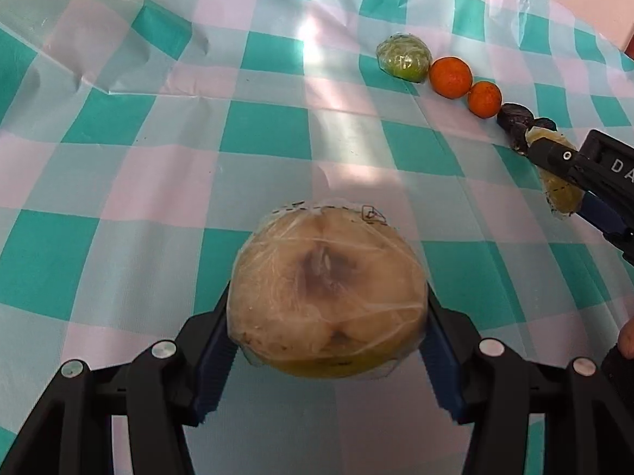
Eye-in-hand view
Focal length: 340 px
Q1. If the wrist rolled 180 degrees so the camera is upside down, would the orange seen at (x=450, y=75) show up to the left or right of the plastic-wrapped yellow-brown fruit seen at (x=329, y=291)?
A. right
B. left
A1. B

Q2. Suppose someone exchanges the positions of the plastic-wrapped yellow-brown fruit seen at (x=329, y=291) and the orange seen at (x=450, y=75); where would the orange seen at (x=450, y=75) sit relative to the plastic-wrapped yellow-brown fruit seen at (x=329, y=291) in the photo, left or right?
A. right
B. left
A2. B

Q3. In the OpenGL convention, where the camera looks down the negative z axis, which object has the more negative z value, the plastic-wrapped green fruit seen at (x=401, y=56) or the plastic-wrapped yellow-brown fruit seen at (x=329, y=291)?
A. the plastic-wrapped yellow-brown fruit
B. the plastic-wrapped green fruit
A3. B

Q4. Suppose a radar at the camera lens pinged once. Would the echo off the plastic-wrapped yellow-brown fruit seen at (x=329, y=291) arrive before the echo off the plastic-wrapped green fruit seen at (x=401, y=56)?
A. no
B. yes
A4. B

